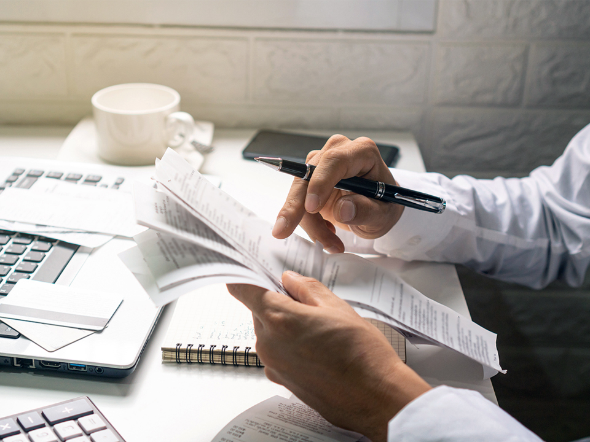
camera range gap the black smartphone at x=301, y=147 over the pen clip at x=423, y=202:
17.2 cm
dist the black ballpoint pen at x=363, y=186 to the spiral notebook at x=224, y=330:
14.8 cm
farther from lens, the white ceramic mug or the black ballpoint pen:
The white ceramic mug
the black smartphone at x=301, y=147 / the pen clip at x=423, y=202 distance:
20.3 cm
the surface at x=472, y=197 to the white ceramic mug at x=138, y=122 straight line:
29.9 cm
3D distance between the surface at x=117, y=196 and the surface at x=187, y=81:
21.4 cm
